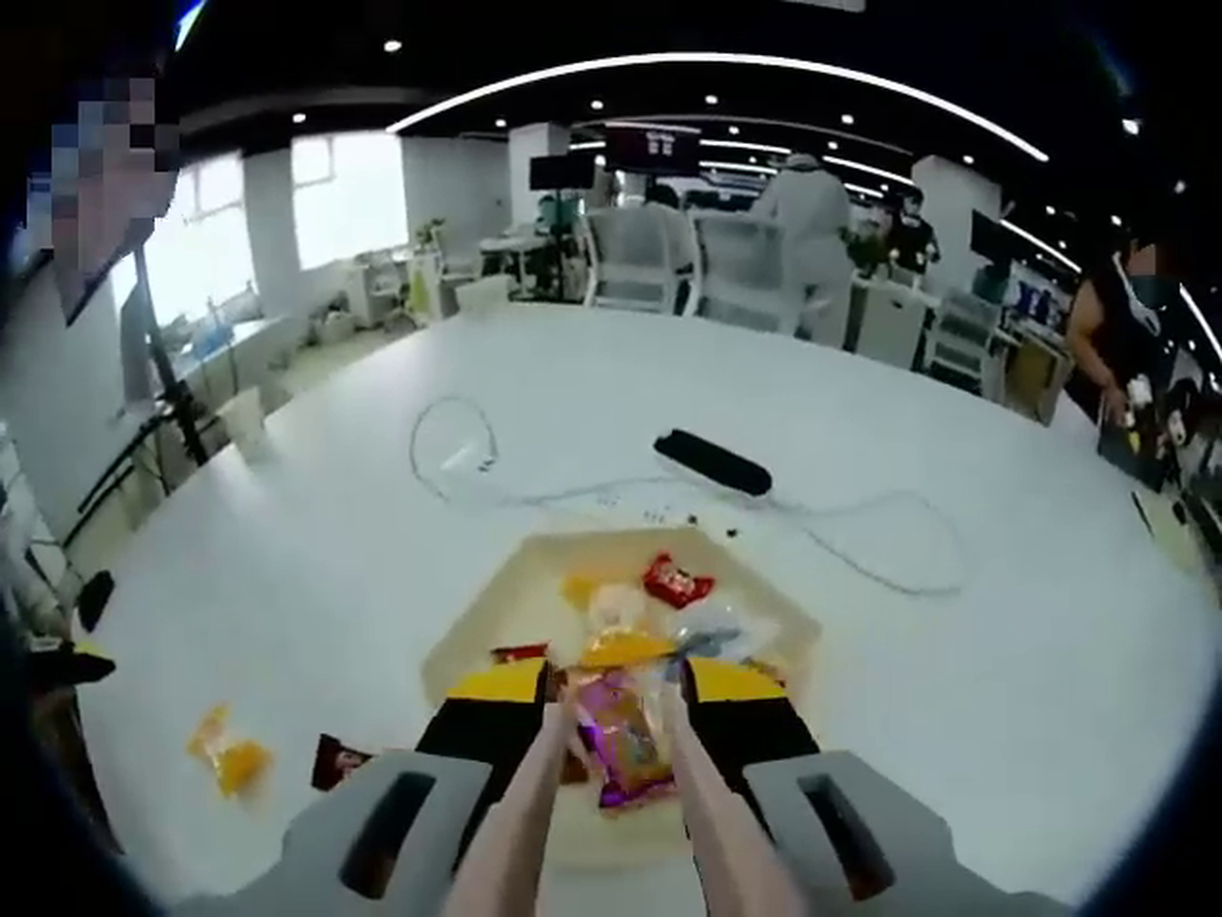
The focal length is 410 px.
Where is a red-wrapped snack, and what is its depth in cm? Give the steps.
Pixel: (663, 581)
Endpoints: (647, 568), (701, 597)
Apparent size = √((701 − 647)² + (597 − 568)²) = 61 px
Physical size ≈ 3.6 cm
Depth = focal length × physical size ÷ apparent size = 410 × 3.6 ÷ 61 = 24.2 cm
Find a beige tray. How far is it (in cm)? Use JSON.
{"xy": [520, 610], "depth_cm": 22.1}
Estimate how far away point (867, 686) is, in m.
0.18
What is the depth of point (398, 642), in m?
0.21
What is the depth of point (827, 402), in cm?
42.4
